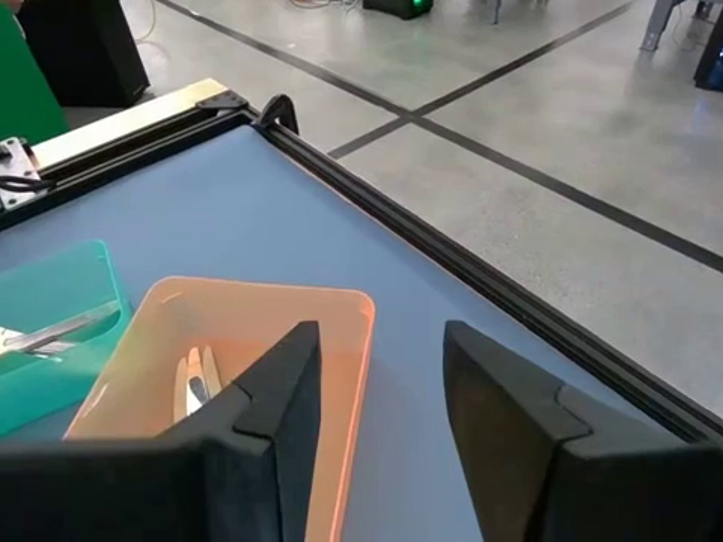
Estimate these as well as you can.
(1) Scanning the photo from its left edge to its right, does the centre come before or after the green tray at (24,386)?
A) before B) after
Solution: B
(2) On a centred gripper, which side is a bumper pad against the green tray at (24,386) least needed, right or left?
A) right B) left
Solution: A
